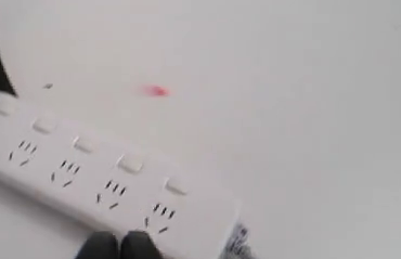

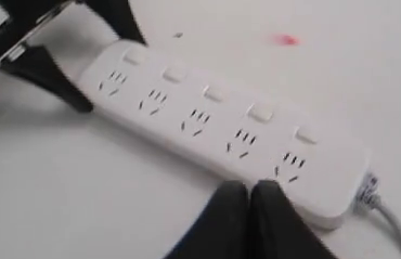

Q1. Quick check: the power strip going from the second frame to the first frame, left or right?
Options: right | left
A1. left

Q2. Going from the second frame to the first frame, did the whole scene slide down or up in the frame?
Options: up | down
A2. down

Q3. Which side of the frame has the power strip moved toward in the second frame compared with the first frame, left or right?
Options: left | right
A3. right

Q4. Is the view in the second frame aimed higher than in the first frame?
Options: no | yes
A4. no

